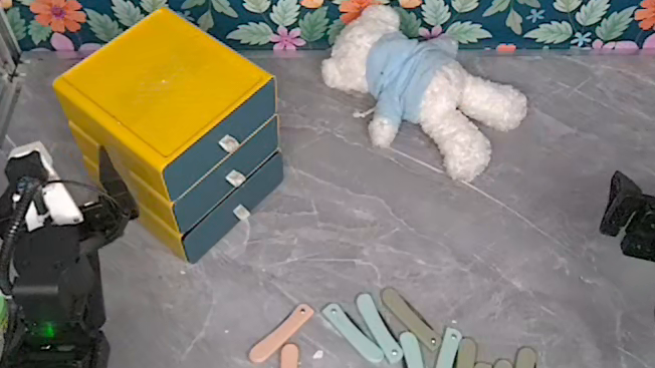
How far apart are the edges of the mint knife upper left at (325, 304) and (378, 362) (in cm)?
9.5
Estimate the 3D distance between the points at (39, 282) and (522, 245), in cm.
64.2
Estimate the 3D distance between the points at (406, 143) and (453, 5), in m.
0.252
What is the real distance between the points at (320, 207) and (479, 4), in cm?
42.5
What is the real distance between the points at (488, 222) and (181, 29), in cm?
49.5
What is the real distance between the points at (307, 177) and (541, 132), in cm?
36.8
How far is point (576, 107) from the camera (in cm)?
116.1
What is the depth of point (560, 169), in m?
1.085
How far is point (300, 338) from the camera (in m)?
0.918
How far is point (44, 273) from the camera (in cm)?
63.0
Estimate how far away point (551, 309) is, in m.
0.944
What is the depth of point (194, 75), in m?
0.899
